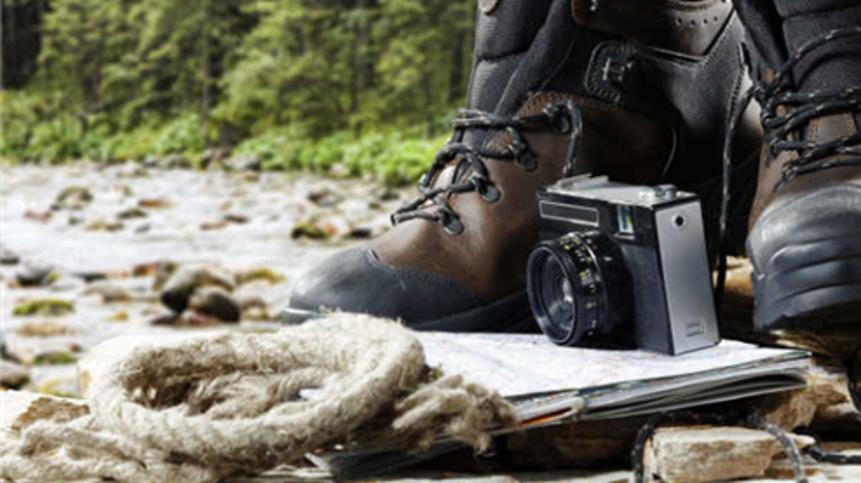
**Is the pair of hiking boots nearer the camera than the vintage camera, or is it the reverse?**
It's the vintage camera.

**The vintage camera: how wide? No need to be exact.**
That'd be about 10 cm.

